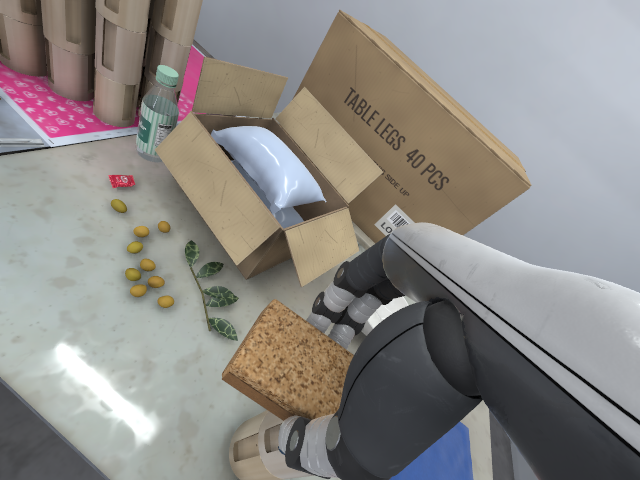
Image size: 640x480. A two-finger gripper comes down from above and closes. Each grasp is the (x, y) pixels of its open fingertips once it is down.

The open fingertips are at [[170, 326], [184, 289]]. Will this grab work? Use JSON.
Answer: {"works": false, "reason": "slips"}

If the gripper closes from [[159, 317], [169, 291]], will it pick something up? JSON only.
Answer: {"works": true}

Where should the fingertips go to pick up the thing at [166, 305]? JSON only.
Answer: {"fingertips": [[159, 315], [168, 292]]}

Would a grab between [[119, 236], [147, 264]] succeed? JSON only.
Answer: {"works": false, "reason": "blocked"}

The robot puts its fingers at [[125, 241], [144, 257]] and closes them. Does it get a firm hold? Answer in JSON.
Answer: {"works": true}

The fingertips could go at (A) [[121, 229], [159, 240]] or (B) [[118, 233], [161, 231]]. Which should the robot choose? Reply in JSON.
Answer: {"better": "A", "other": "blocked"}

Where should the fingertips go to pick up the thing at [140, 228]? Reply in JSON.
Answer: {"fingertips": [[130, 225], [151, 243]]}

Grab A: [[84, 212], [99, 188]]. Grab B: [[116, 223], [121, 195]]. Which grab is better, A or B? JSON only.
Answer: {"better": "B", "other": "misses"}

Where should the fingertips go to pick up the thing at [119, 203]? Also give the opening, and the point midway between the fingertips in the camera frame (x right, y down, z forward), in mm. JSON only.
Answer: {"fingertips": [[99, 203], [136, 213]], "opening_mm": 53, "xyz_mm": [-335, -52, 465]}

